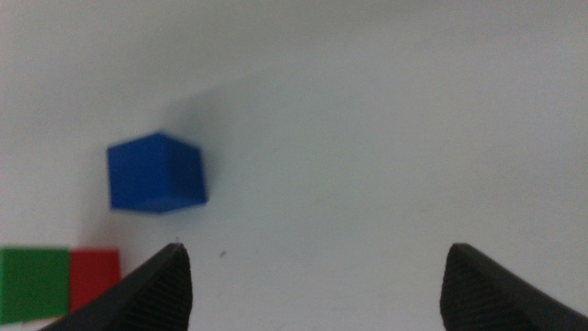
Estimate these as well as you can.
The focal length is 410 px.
Q: Which way would a fan aimed from the blue cube at (154, 172) at the green cube at (32, 281) push the air, right or left as seen by the camera?
A: left
Q: When packing items in order from the camera's right side to its left side, would the gripper be packed after the green cube at (32, 281)?
A: no
Q: Would a person facing the camera need to reach to their right to get the blue cube at (154, 172)?
A: yes
